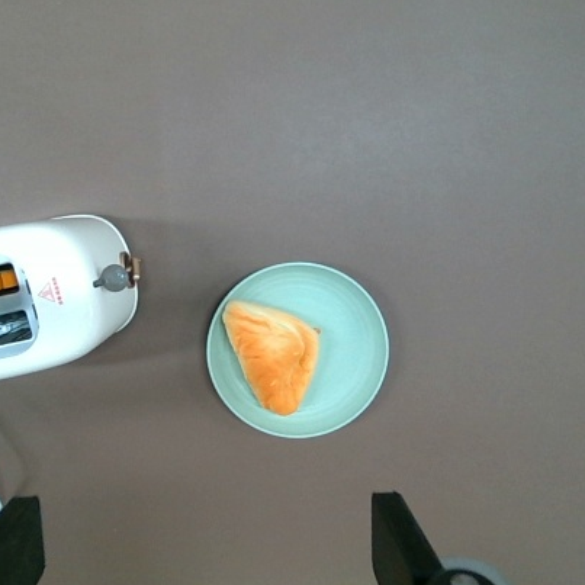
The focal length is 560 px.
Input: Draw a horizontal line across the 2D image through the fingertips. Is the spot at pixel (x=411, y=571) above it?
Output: No.
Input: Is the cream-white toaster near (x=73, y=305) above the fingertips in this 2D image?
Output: Yes.
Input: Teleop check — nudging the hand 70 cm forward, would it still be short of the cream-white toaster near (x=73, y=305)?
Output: No
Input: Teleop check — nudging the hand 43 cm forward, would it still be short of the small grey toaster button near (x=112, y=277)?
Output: No
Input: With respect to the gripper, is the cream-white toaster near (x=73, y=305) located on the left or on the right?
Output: To grasp the cream-white toaster near (x=73, y=305), the jaws have to slide left.
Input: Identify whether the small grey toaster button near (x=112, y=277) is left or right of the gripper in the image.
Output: To reach the small grey toaster button near (x=112, y=277), the hand has to go left.
